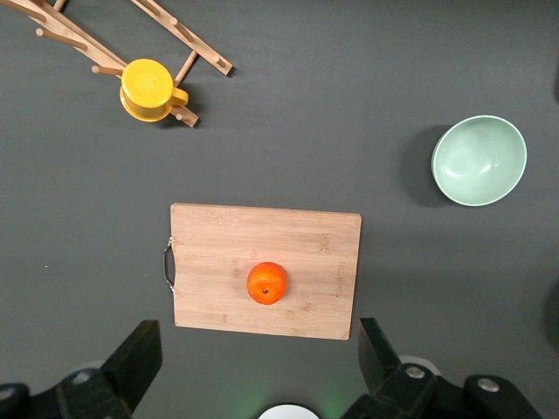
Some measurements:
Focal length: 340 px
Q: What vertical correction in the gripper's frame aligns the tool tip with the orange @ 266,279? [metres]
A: Move the gripper 0.079 m down.
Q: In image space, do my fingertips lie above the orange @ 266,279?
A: No.
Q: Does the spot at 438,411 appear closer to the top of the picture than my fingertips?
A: No.
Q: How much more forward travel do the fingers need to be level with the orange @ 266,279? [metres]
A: Approximately 0.379 m.
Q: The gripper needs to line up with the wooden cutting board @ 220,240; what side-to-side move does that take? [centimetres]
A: About 9.9 cm to the left.
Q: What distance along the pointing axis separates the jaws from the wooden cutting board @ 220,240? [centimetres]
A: 43.1 cm or so.
